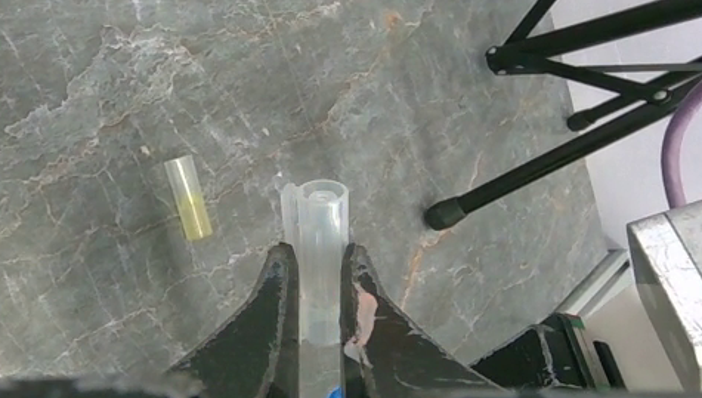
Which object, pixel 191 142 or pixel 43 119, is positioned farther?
pixel 191 142

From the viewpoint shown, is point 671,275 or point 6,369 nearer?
point 671,275

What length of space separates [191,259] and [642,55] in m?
0.490

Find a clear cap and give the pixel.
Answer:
(315, 213)

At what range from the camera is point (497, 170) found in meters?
0.511

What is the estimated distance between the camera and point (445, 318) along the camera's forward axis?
0.442 metres

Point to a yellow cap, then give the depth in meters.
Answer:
(188, 197), 0.289 meters

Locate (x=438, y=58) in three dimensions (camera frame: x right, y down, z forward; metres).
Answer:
(0.063, -0.103, 0.465)

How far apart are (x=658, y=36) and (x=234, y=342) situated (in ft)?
1.984

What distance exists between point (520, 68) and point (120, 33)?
12.39 inches

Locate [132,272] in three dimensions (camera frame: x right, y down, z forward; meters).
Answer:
(-0.096, 0.032, 0.277)

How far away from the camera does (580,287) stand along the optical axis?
604mm

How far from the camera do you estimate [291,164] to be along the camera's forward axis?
0.350 m

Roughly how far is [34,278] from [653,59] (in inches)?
22.07

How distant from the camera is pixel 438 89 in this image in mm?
461

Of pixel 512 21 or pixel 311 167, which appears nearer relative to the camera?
pixel 311 167

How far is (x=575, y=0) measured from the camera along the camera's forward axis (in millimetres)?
625

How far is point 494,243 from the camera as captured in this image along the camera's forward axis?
498mm

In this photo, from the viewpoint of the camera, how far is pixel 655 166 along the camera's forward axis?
2.056 feet
